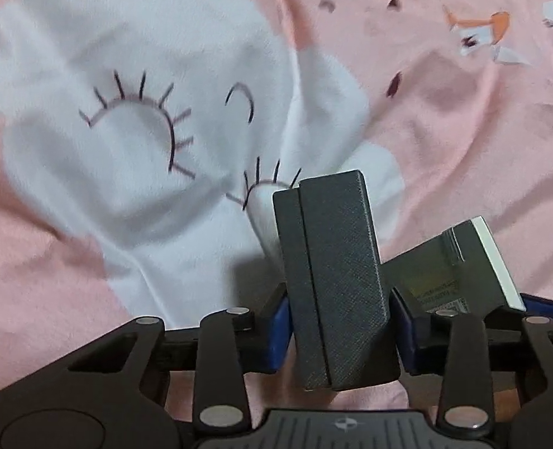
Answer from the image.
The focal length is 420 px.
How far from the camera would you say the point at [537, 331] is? 81 millimeters.
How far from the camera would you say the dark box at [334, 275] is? 135 millimeters.
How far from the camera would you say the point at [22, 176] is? 147 millimeters.
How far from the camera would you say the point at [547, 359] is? 68 millimeters.
